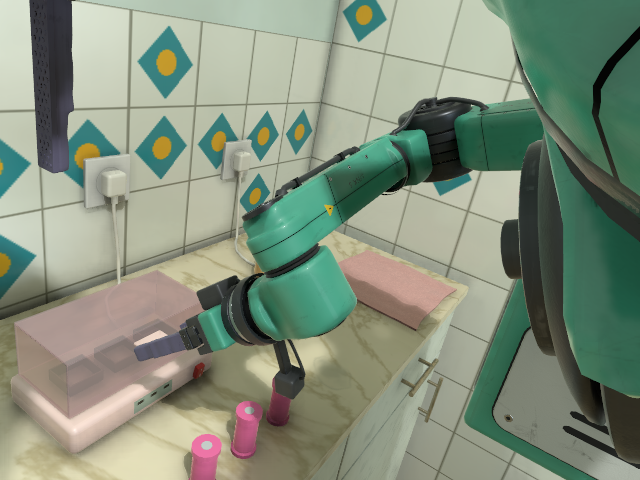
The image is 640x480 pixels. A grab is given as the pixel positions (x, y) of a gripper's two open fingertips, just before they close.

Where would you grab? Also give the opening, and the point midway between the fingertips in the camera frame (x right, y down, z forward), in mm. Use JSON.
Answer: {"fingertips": [[223, 426], [267, 432]], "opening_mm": 53, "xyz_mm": [-90, 230, 581]}

